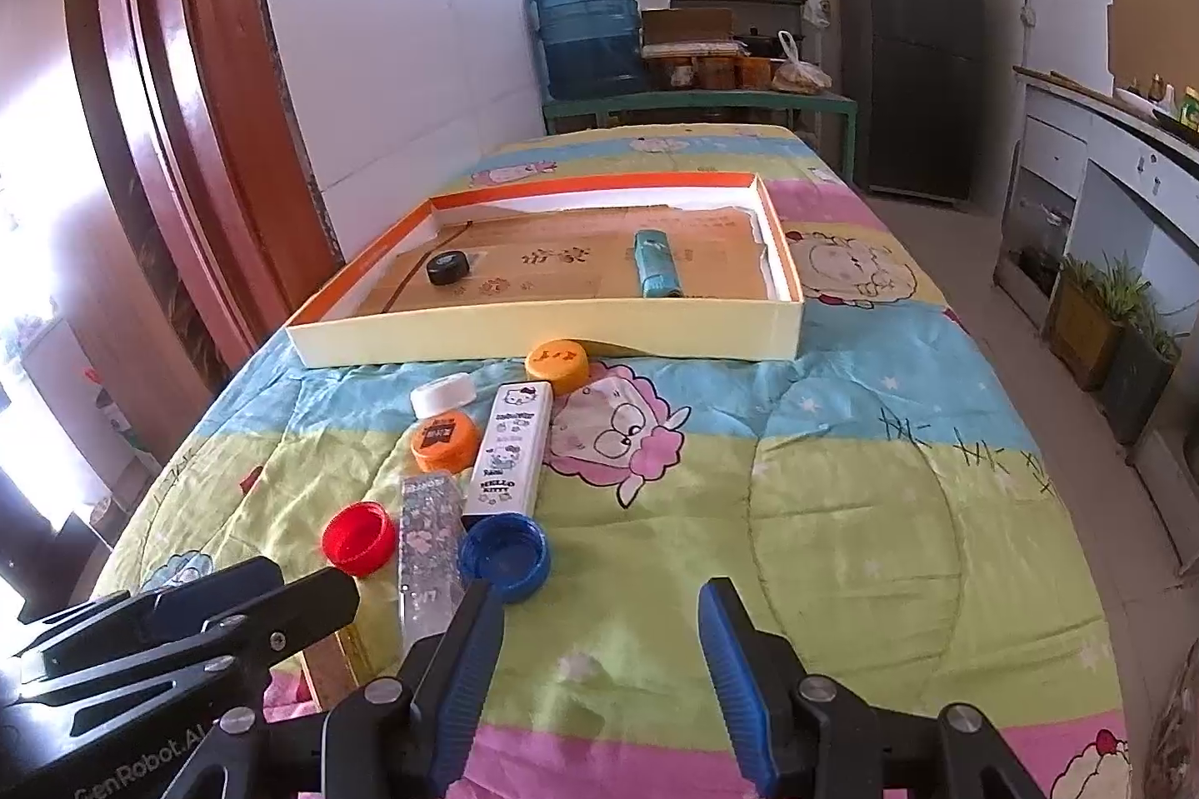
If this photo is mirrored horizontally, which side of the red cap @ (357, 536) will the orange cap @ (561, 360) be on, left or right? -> left
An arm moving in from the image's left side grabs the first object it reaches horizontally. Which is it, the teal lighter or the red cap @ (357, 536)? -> the red cap
